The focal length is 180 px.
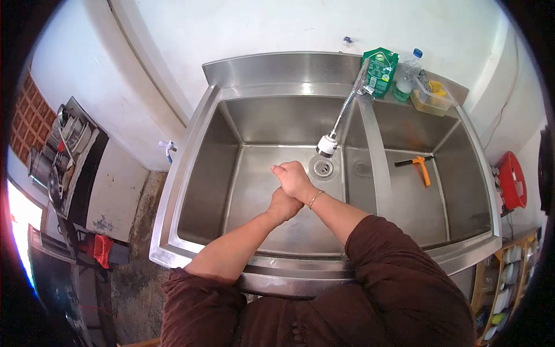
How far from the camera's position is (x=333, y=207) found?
33.8 centimetres

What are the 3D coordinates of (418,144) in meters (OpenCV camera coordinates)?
(0.763, -0.145, 0.761)

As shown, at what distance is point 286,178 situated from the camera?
0.391 meters

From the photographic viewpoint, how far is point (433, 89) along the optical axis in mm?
404

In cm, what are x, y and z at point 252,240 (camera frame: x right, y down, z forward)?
(-5.4, 13.7, 32.6)

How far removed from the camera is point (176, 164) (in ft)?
1.559

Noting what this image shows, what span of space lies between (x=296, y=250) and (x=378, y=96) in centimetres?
70.0

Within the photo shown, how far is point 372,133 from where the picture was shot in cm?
45.6

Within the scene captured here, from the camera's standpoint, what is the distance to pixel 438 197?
0.596m

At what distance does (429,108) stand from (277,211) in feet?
2.053

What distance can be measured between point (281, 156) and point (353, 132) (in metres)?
0.345

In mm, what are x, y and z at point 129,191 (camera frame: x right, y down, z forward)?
(-1536, 220, 1313)

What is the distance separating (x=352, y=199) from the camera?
64.4 centimetres

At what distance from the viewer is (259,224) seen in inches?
13.73

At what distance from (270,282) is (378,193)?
1.062ft

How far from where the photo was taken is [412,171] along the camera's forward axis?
686 millimetres
